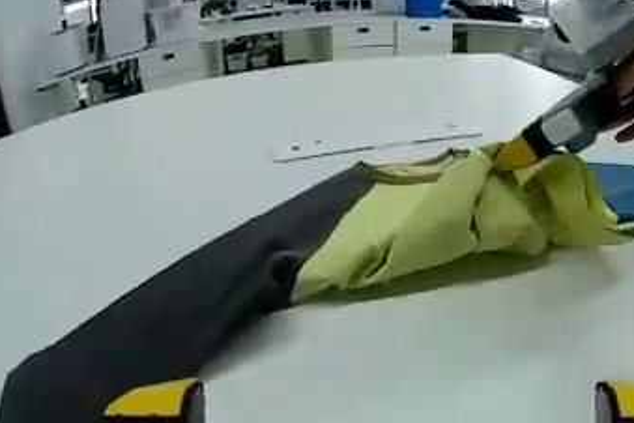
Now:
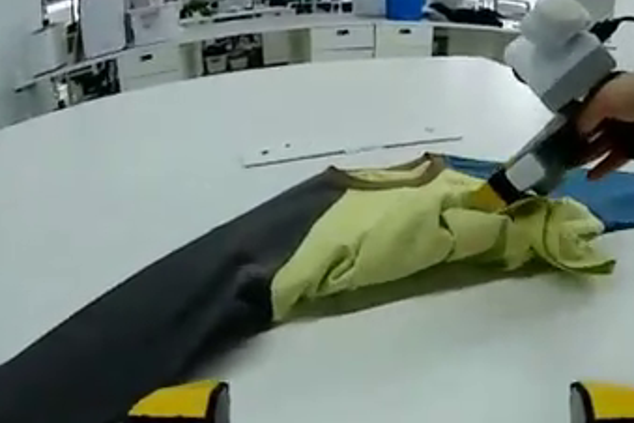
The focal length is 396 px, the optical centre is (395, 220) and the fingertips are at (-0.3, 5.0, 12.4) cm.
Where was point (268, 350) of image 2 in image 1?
[294, 338]
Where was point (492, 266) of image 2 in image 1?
[517, 258]
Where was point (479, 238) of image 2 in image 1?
[505, 230]
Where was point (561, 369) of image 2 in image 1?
[581, 362]
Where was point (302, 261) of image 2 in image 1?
[331, 252]
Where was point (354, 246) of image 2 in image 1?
[384, 242]
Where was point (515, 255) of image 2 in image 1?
[538, 247]
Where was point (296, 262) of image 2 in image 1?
[326, 253]
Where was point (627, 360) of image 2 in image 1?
out of view
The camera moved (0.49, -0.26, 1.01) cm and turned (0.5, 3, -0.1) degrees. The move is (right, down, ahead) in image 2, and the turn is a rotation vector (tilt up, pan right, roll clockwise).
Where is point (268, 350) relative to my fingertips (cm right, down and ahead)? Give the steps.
In image 1: (294, 338)
Lens distortion: too large to triangulate
Estimated depth: about 22.6 cm
Right of the camera: about -7.8 cm
Down from the camera: about 8.1 cm
From the fingertips = (right, down, depth) - fingertips = (-7.8, 8.1, 22.6) - (-0.3, 5.0, 12.4) = (-7.5, 3.1, 10.2) cm
Would closing now pinch that exact spot? no
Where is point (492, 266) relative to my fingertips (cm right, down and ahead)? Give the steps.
In image 1: (517, 258)
Lens distortion: small
Without the rotation = (517, 258) rotated by (-0.5, -3, 0.1) degrees = (495, 261)
Disparity in y = 261 - 266 = -5 px, too small to triangulate
Estimated depth: about 30.3 cm
Right of the camera: about 7.7 cm
Down from the camera: about 3.6 cm
From the fingertips = (right, down, depth) - fingertips = (7.7, 3.6, 30.3) - (-0.3, 5.0, 12.4) = (8.0, -1.4, 17.9) cm
Would closing now pinch that exact spot? no
